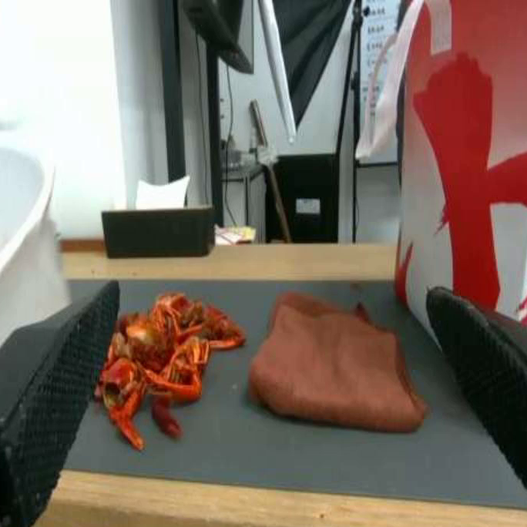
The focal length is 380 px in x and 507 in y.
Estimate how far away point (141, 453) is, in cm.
29.0
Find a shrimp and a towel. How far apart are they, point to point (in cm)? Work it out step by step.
Shrimp: pixel (166, 354), depth ≈ 38.7 cm
Towel: pixel (331, 363), depth ≈ 36.0 cm
Offset in the image plane ≈ 16.3 cm
Depth offset = 38.7 − 36.0 = 2.7 cm
Total distance = √(offset in the image plane² + depth offset²) = √(16.3² + 2.7²) = 16.5 cm
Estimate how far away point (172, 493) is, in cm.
25.6
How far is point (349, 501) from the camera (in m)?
0.24
